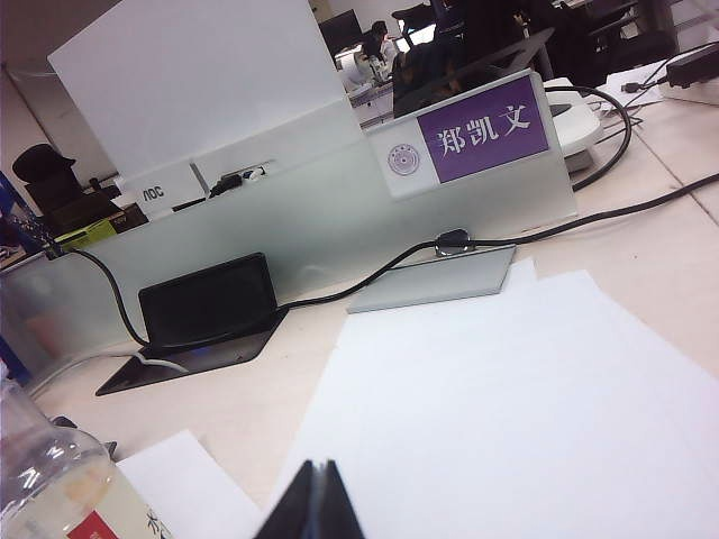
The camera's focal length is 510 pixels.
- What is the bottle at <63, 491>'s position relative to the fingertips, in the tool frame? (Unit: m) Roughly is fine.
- 0.14 m to the left, 0.14 m down and 0.09 m forward
